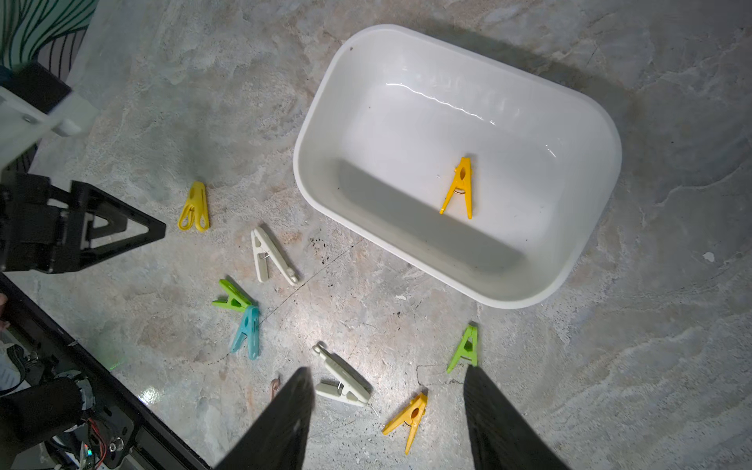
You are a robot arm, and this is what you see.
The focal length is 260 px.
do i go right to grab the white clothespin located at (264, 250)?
No.
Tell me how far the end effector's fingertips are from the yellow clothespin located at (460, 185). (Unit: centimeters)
20.7 centimetres.
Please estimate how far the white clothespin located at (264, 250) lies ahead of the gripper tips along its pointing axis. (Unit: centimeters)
19.7 centimetres.
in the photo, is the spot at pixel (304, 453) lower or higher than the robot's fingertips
Lower.
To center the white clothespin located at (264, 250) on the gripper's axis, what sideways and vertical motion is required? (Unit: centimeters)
Left by 13.7 centimetres, down by 6.4 centimetres.
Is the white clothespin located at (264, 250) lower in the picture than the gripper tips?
No.
